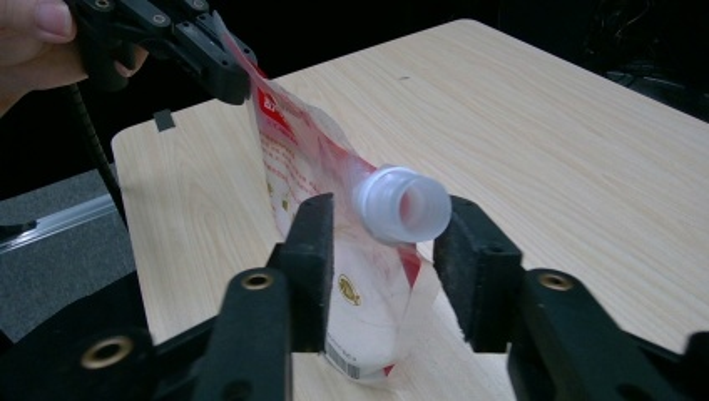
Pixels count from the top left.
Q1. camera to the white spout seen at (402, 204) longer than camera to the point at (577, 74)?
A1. no

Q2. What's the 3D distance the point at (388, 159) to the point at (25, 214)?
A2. 135.5 cm

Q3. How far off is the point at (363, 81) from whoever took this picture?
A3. 50.5 cm

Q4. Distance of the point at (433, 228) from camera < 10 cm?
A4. yes

